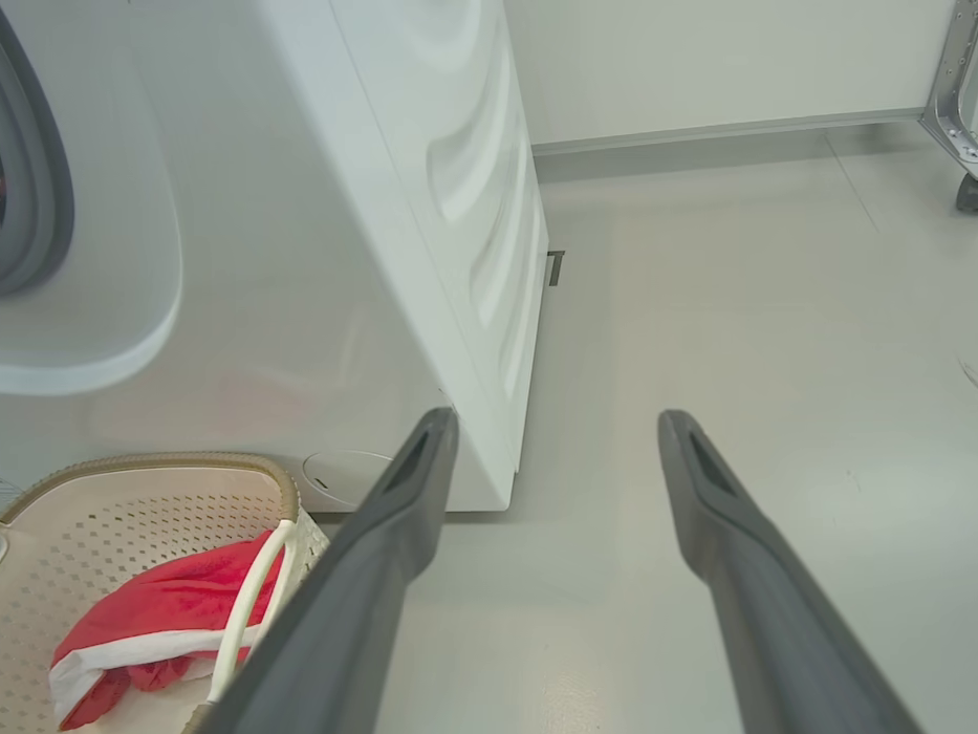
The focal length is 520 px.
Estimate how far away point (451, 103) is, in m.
0.331
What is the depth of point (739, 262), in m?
0.639
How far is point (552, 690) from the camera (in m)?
0.360
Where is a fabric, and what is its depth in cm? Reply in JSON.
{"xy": [144, 641], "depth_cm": 33.9}
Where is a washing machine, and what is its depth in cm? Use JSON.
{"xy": [209, 229], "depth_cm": 23.0}
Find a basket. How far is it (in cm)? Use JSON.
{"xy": [130, 512], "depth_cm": 42.8}
